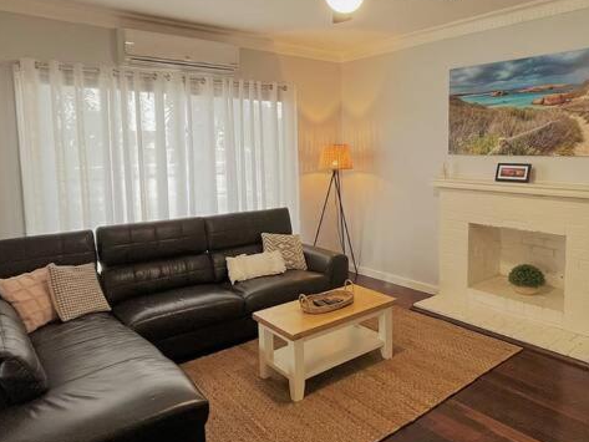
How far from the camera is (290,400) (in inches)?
110

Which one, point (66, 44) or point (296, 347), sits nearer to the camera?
point (296, 347)

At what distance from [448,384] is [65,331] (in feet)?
7.64

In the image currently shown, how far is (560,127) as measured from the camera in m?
3.15

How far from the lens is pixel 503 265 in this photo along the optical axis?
4.11 metres

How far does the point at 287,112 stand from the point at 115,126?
1.65 m

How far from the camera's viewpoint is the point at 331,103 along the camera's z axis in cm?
524

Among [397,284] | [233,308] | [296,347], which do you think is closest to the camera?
[296,347]

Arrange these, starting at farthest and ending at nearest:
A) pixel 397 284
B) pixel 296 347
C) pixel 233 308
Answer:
pixel 397 284, pixel 233 308, pixel 296 347

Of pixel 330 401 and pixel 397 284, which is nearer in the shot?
pixel 330 401

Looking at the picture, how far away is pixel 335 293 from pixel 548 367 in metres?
1.53

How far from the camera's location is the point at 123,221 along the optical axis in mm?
4193

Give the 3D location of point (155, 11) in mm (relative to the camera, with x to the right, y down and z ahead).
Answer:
(-1080, -1729, 3864)

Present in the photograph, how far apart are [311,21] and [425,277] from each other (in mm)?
2721

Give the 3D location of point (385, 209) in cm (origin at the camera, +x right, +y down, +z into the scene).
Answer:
(106, -14, 491)

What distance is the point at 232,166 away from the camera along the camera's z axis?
4622mm

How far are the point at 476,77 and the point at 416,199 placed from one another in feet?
4.54

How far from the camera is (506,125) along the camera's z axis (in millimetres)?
3531

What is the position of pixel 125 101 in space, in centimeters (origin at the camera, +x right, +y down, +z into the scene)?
(-135, -103, 408)

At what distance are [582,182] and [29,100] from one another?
4.20m

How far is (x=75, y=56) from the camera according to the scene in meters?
3.90

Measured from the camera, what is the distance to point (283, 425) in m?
2.57

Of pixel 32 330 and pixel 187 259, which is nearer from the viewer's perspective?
pixel 32 330
